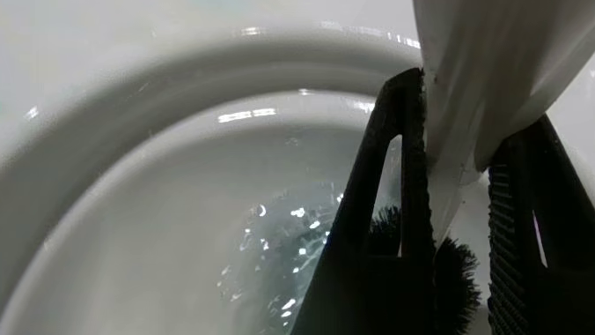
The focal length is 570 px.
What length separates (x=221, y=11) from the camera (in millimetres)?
231

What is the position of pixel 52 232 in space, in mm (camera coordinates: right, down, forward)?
(-110, 28, 285)

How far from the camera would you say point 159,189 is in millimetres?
306

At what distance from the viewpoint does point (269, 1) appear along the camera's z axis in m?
0.23

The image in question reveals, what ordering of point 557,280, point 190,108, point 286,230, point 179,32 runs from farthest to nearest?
point 286,230 → point 190,108 → point 179,32 → point 557,280

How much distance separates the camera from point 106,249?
1.015 ft

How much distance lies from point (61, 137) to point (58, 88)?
0.02m

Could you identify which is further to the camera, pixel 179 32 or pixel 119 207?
pixel 119 207

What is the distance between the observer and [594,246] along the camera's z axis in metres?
0.08

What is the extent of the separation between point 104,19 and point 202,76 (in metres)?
0.04

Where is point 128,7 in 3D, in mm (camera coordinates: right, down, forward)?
(-66, -64, 235)

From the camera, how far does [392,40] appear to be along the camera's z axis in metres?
0.22

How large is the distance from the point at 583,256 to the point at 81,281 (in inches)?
10.76

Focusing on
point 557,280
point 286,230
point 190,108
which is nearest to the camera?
point 557,280

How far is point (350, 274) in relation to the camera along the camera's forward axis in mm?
82

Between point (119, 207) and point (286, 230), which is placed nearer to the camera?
point (119, 207)

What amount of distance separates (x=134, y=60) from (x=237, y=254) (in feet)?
0.54

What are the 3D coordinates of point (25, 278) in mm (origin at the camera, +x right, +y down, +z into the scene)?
(-120, 48, 283)

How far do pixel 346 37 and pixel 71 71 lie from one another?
10.7cm

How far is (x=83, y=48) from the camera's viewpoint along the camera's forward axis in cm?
23.5

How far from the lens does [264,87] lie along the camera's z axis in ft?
0.87

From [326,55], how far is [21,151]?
123 millimetres
